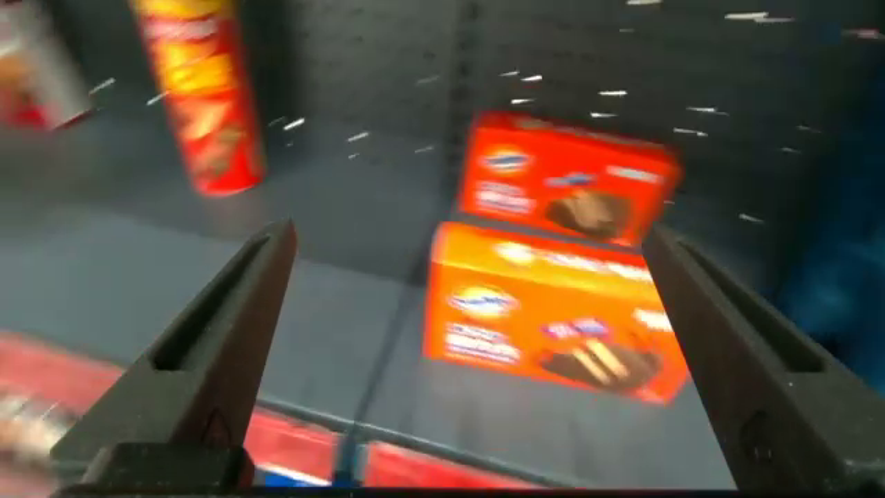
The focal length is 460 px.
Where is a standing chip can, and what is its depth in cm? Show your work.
Location: (208, 103)
Edge pixels: (164, 103), (244, 77)
Apparent span = sqrt((244 - 164)^2 + (103 - 77)^2) = 84 px
True span: about 7.4 cm
Depth = focal length * true span / apparent span = 460 * 7.4 / 84 = 40.5 cm
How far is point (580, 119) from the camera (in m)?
0.45
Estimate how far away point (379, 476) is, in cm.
29.6
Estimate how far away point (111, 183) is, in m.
0.46
